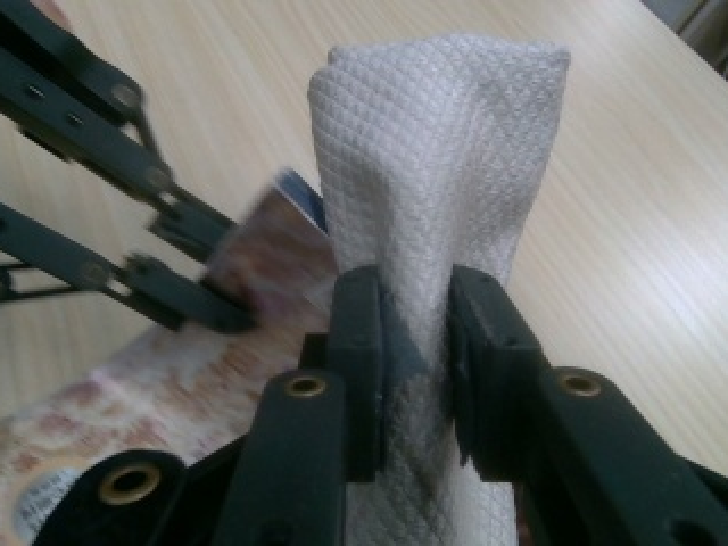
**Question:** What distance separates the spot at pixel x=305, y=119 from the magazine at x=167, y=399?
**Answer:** around 0.171 meters

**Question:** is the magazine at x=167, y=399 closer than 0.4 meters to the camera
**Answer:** yes

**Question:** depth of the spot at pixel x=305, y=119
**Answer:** around 0.279 meters

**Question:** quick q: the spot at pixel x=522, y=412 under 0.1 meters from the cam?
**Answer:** yes

